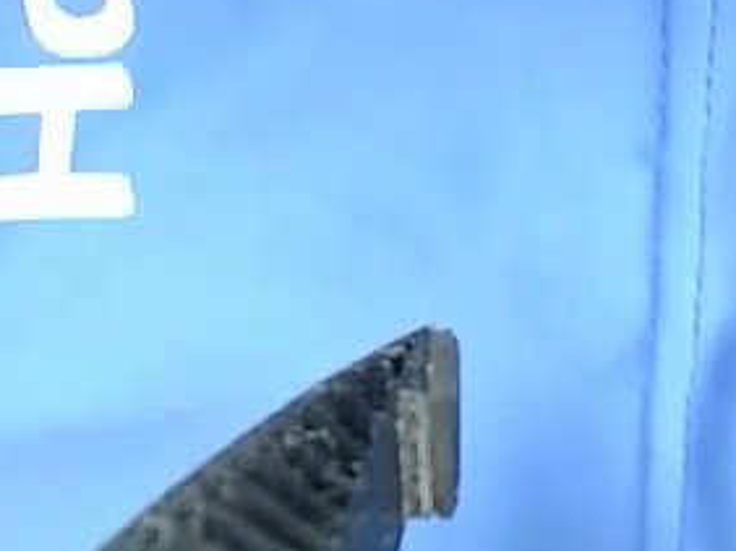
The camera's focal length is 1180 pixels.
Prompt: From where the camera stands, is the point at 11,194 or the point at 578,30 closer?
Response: The point at 578,30 is closer.

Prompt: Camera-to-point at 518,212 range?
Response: 187 millimeters or so.

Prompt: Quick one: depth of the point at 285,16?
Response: The point at 285,16 sits about 185 millimeters away.

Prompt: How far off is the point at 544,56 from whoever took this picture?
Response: I'd estimate 177 millimeters.

